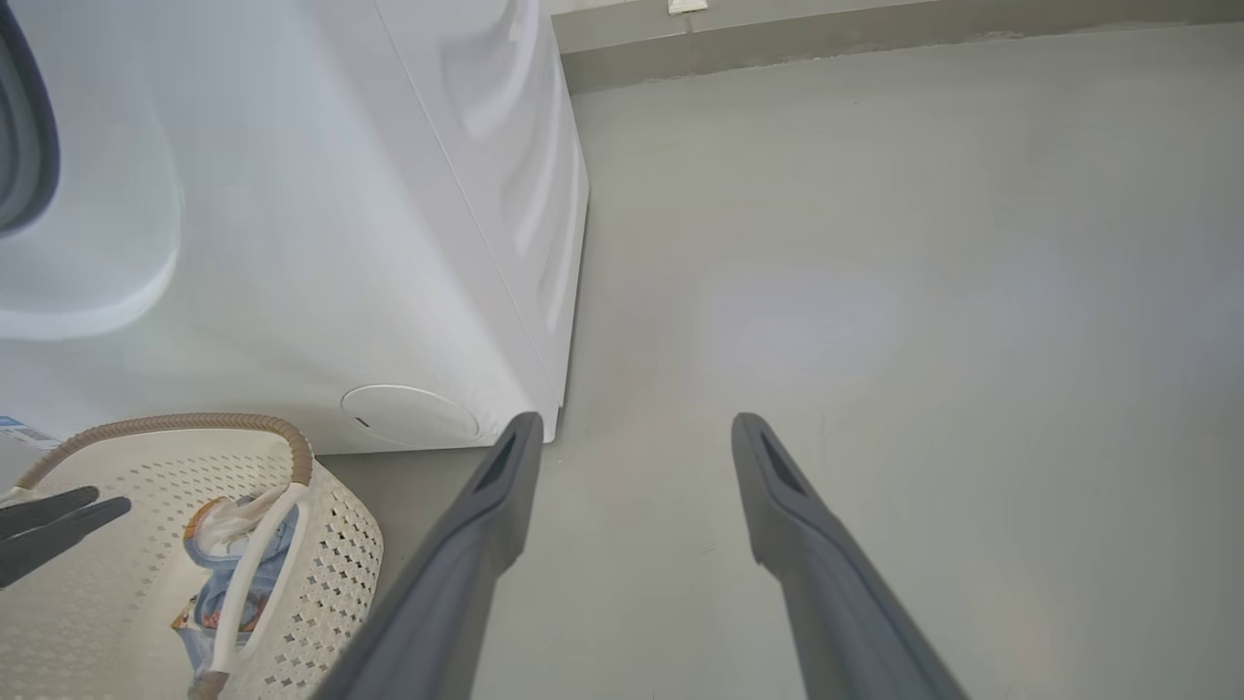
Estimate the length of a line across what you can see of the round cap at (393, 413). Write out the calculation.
Actual span ≈ 10.8 cm
Opposite edges: (341, 403), (478, 430)
Apparent span = √((478 - 341)² + (430 - 403)²) = 140 px
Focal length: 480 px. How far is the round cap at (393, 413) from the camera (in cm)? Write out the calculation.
Depth = focal length · actual span / apparent span = 480 · 10.8 / 140 = 37.0 cm
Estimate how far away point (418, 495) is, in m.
0.43
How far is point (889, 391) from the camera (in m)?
0.42
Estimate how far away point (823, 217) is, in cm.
58.5
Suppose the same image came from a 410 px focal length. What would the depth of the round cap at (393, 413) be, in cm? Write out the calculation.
Depth = focal length · actual span / apparent span = 410 · 10.8 / 140 = 31.6 cm
